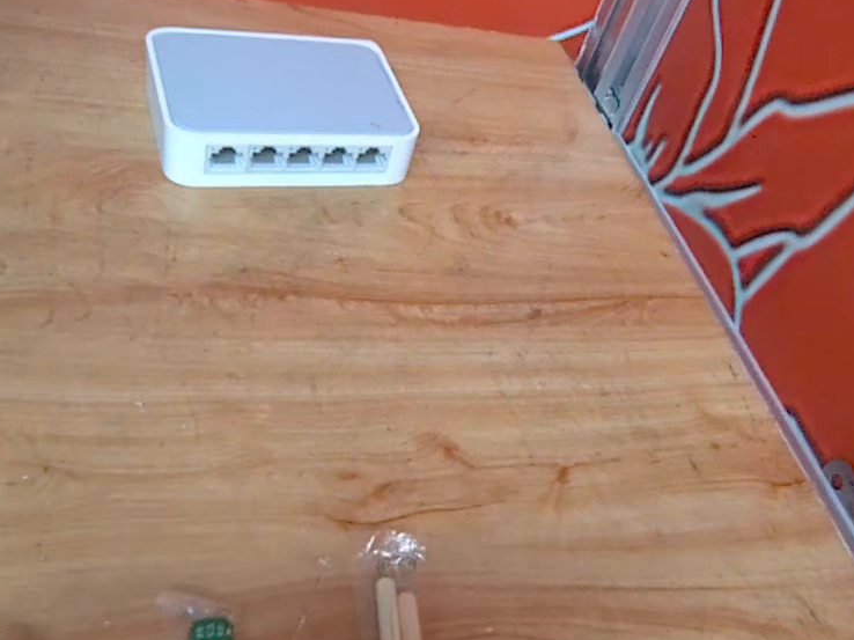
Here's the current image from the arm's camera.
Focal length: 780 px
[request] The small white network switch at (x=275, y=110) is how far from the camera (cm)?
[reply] From the lens, the small white network switch at (x=275, y=110) is about 31.0 cm away.
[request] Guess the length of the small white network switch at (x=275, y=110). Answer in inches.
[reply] Based on the photo, the length of the small white network switch at (x=275, y=110) is estimated at 4.2 in.
